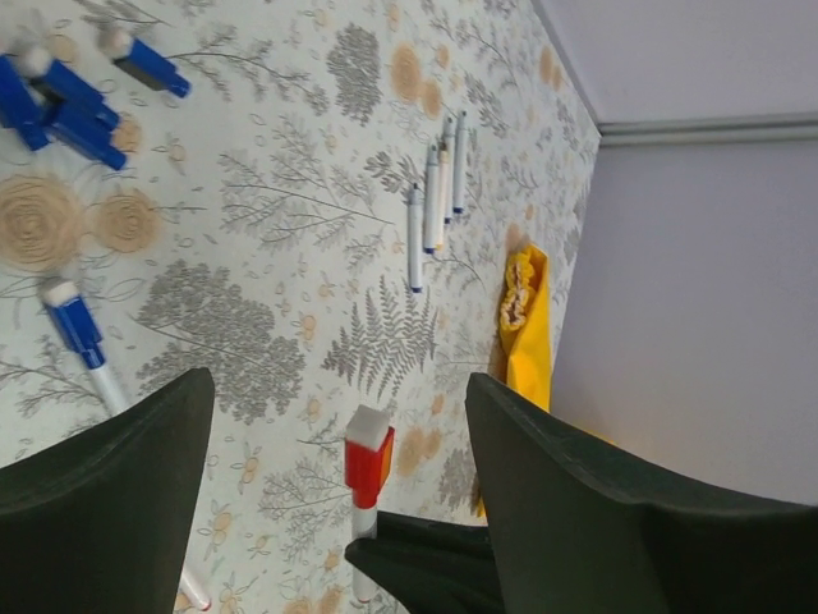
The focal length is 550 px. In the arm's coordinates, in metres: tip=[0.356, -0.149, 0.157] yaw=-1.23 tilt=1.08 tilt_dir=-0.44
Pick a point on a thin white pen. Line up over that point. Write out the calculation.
Thin white pen: pixel (413, 192)
Spot straight below the gripper: (83, 318)
Error right in the picture ≈ 0.269 m
Error up in the picture ≈ 0.058 m
Picture right, in the arm's axes = (cos(yaw), sin(yaw)) = (cos(-1.23), sin(-1.23)) = (0.334, -0.942)
Picture up, in the arm's axes = (-sin(yaw), cos(yaw)) = (0.942, 0.334)
Move = error right * picture right + error up * picture up = 0.269 * (0.334, -0.942) + 0.058 * (0.942, 0.334) = (0.144, -0.234) m
Goal = tip + move = (0.356, -0.149) + (0.144, -0.234) = (0.500, -0.383) m
Distance to move = sqrt(0.144^2 + (-0.234)^2) = 0.275 m
Already lined up (within 0.02 m)? 0.275 >= 0.02, so no
